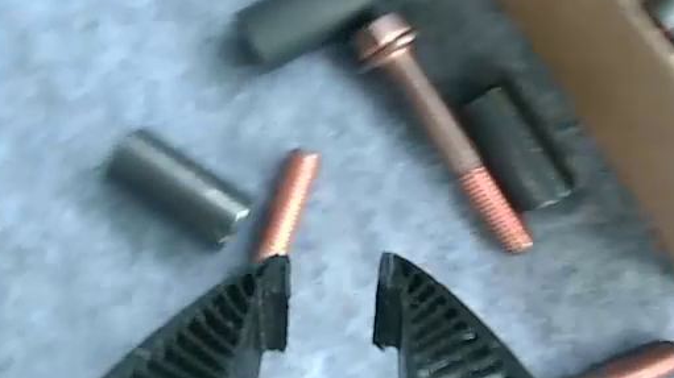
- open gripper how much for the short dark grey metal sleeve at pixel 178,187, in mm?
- Just about 15mm.
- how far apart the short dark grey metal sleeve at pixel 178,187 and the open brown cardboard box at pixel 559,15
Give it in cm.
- roughly 10cm
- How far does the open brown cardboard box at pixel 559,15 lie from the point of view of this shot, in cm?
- 15cm.
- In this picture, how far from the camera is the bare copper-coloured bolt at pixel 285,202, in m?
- Approximately 0.16m.
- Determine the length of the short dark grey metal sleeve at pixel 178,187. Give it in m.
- 0.04m or so.
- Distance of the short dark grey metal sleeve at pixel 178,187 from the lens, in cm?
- It's about 15cm away.
